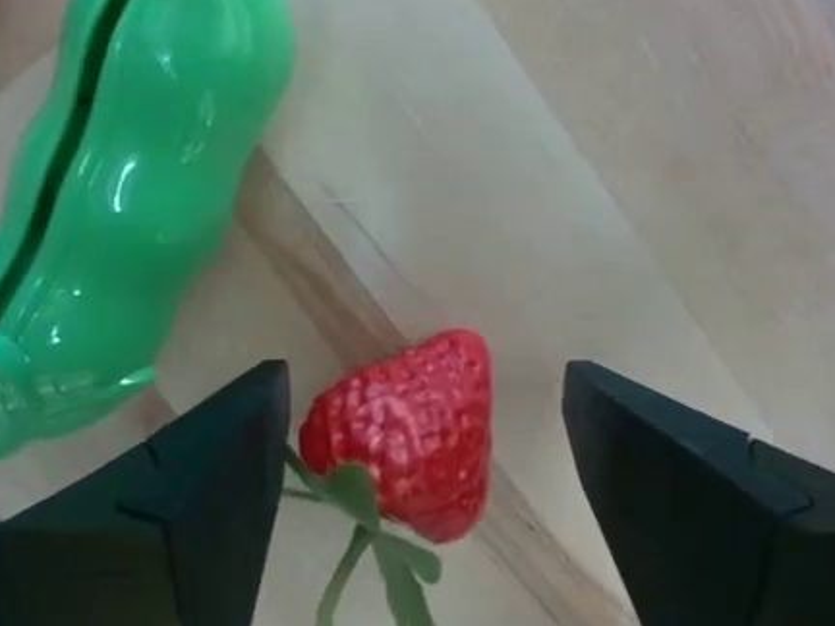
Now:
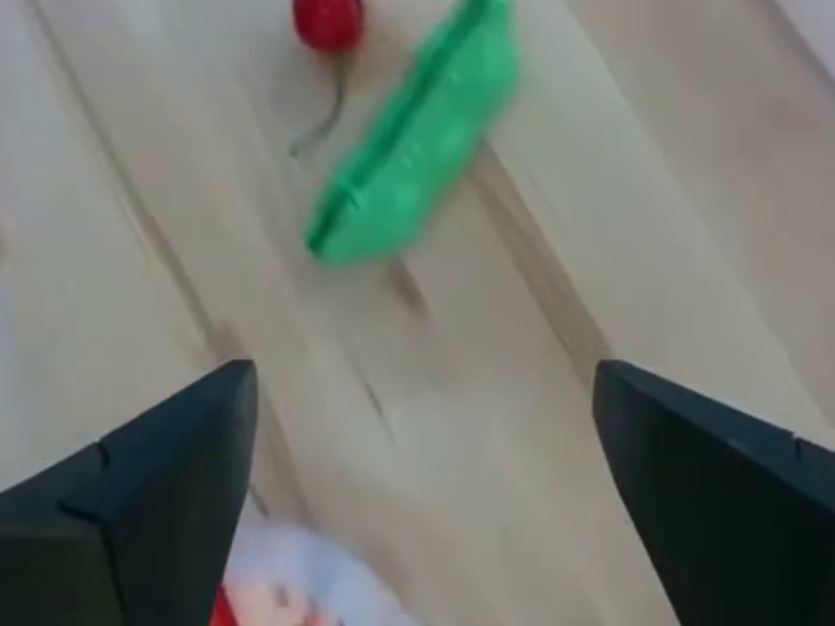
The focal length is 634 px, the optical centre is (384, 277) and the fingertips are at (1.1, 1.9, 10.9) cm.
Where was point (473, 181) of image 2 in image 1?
[252, 231]
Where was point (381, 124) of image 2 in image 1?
[26, 179]
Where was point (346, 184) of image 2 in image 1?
out of view
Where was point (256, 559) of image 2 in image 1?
out of view
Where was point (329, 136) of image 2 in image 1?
out of view
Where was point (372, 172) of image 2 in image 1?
[12, 293]
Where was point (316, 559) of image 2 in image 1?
out of view
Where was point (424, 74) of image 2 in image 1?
[86, 55]
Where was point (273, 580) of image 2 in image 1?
out of view
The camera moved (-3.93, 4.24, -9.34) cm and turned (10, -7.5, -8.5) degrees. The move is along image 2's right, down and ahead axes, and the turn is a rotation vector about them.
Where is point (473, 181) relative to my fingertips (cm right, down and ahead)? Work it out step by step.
Same point in image 1: (252, 231)
Lens distortion: small
Corrected for the turn = (252, 231) rotated by (-10, 7.5, 8.5) degrees = (337, 329)
Shift in y = 329 - 181 = 148 px
Pixels from centre = 329 - 277 = 52 px
Depth = (focal length × move down - pixels from centre × move ahead) / shift = (634 × 4.24 - 52 × (-9.34)) / 148 = (2688.16 - (-485.68)) / 148 = 3173.84 / 148 = 21.4 cm
Right of the camera = (x - centre x) × depth / focal length = (473 - 384) × 21.4 / 634 = 3.0 cm
Down from the camera = (y - centre y) × depth / focal length = (181 - 277) × 21.4 / 634 = -3.2 cm
From the fingertips = (right, down, depth) - fingertips = (3.0, -3.2, 21.4) - (1.1, 1.9, 10.9) = (1.9, -5.1, 10.5) cm
Is that point where the fingertips would close? no
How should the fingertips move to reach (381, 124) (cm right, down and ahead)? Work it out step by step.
Same point in image 1: (26, 179)
Lens distortion: small
Corrected for the turn = (26, 179) rotated by (-10, 7.5, 8.5) degrees = (142, 251)
Shift in x = 142 - 381 = -239 px
Pixels from centre = 142 - 384 = -242 px
Depth = (focal length × move right - pixels from centre × move ahead) / shift = (634 × (-3.93) - (-242) × (-9.34)) / (-239) = (-2491.62 - 2260.28) / (-239) = -4751.9 / (-239) = 19.9 cm
Right of the camera = (x - centre x) × depth / focal length = (381 - 384) × 19.9 / 634 = -0.1 cm
Down from the camera = (y - centre y) × depth / focal length = (124 - 277) × 19.9 / 634 = -4.8 cm
From the fingertips = (right, down, depth) - fingertips = (-0.1, -4.8, 19.9) - (1.1, 1.9, 10.9) = (-1.2, -6.7, 9.0) cm
Is that point where the fingertips would close? no
